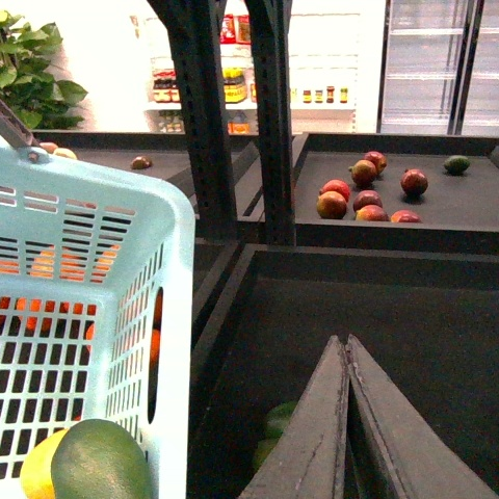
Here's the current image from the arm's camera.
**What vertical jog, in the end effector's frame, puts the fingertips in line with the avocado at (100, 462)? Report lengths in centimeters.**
18.4 cm down

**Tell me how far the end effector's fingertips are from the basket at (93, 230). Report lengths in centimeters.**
32.8 cm

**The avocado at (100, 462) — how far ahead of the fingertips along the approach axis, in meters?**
0.089 m

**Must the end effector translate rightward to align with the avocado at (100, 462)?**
no

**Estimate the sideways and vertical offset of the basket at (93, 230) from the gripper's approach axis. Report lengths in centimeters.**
19.1 cm left, then 9.4 cm down

